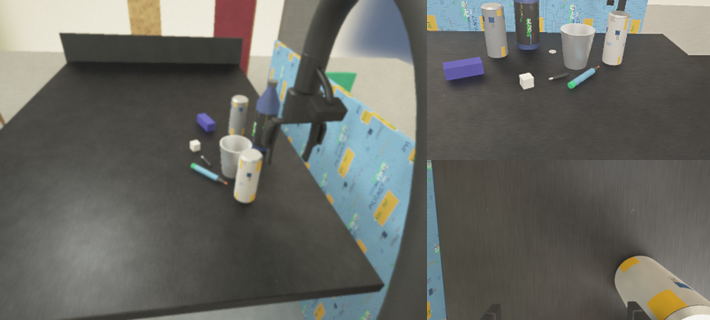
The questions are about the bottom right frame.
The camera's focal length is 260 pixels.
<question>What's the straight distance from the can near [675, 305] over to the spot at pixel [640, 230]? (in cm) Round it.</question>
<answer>approx. 13 cm</answer>
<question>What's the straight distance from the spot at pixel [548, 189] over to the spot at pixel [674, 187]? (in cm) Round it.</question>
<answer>approx. 13 cm</answer>
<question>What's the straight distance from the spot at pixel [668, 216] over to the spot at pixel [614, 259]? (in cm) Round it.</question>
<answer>approx. 7 cm</answer>
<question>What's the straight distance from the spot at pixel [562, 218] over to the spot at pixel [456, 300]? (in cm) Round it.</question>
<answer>approx. 15 cm</answer>
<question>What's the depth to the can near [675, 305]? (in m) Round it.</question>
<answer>approx. 0.16 m</answer>
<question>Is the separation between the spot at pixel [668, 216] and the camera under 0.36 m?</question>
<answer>yes</answer>
